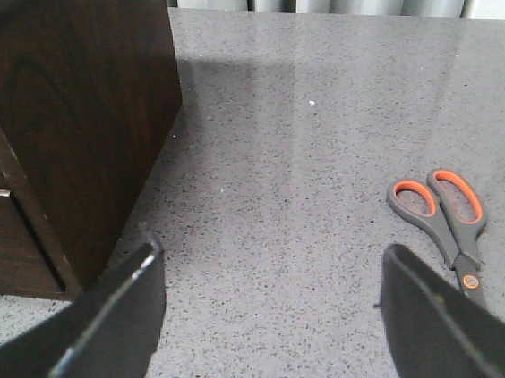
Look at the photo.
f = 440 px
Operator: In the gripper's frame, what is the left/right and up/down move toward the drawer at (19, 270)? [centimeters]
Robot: To line the gripper up with the drawer at (19, 270) in its own frame, it should move 16.7 cm to the left and 10.1 cm down.
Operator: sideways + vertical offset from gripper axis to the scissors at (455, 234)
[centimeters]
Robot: In gripper coordinates, pointing the fingers straight at the scissors at (455, 234) calls for a shift of 14.4 cm to the right and 11.3 cm down.
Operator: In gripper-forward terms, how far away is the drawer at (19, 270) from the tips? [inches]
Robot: Along where the gripper points, the separation between its tips and the drawer at (19, 270) is 5.8 in.
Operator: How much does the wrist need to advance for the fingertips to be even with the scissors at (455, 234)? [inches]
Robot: Measured along the approach axis, the fingertips are short of the scissors at (455, 234) by 8.1 in.
